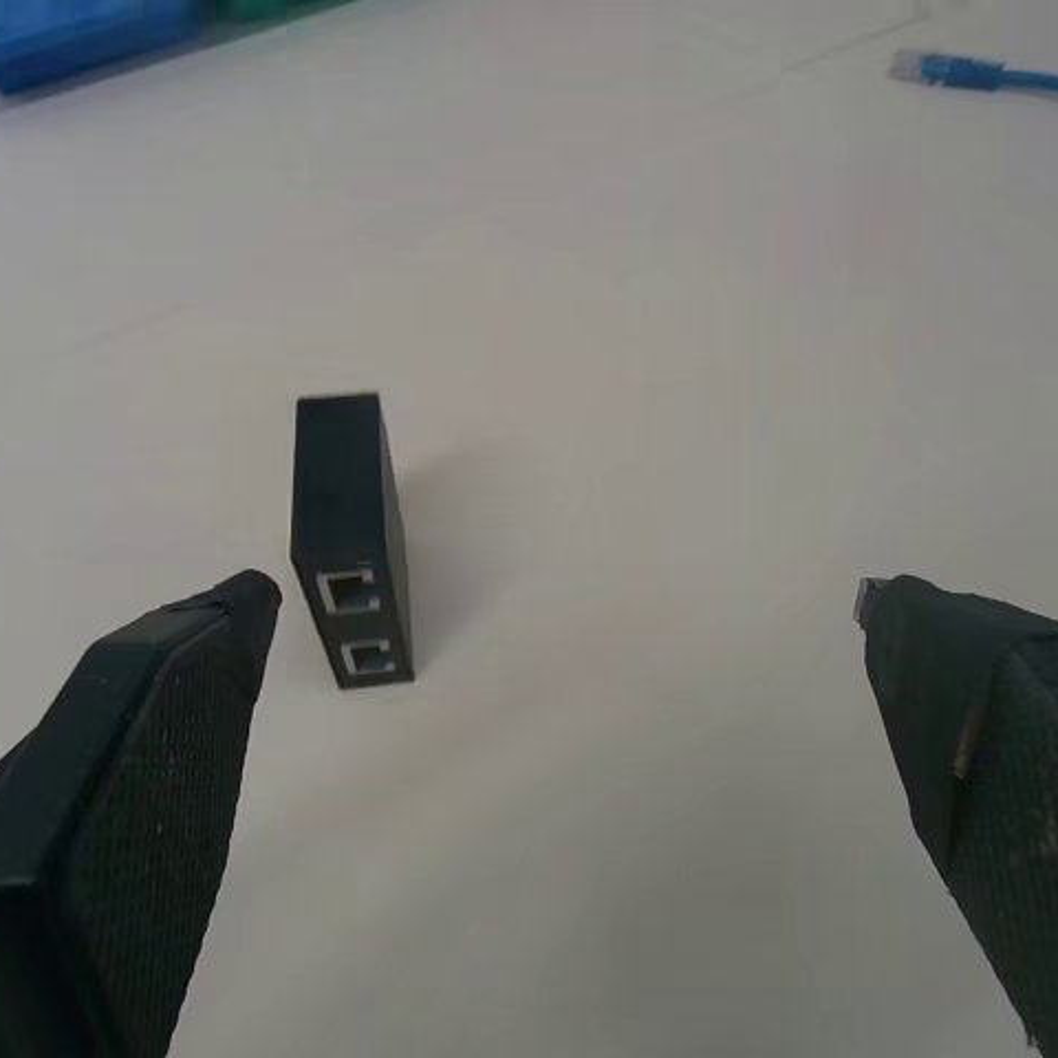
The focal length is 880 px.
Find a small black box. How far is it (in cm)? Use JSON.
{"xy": [349, 534], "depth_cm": 17.0}
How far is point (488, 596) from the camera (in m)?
0.208
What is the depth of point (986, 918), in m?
0.075
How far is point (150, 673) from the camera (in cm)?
7.0
